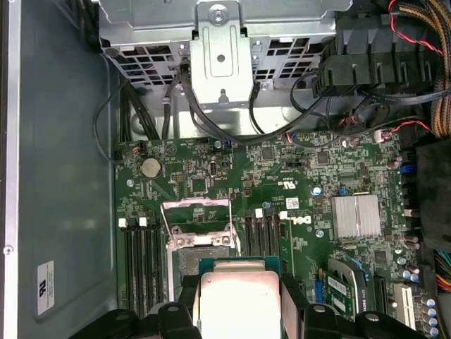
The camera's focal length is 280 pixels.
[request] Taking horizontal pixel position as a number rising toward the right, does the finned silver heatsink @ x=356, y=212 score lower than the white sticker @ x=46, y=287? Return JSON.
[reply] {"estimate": "no"}
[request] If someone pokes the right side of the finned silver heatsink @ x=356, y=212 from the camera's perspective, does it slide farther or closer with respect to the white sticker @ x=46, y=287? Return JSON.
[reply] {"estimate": "closer"}
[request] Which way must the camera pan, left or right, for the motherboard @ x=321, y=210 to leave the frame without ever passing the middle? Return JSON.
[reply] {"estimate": "left"}
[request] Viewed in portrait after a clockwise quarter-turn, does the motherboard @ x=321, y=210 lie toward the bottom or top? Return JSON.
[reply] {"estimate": "bottom"}
